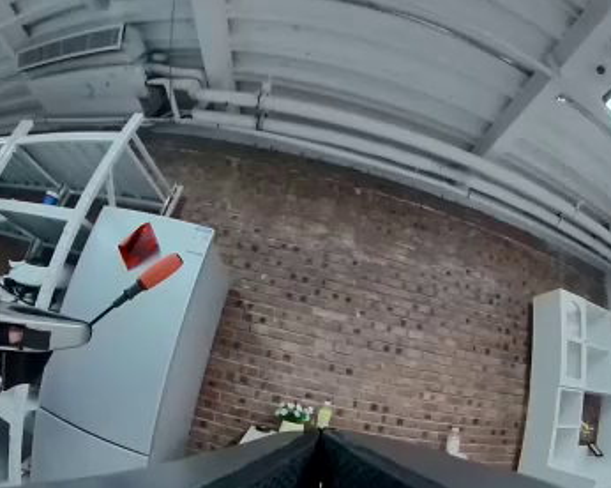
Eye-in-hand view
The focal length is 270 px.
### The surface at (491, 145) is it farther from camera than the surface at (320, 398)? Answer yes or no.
yes

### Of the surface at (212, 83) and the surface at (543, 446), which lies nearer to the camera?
surface at (543, 446)

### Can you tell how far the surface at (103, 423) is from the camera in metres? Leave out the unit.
0.7

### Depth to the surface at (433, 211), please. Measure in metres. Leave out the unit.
1.8

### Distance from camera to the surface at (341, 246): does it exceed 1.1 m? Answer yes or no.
yes

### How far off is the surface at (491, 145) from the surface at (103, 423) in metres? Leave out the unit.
2.5

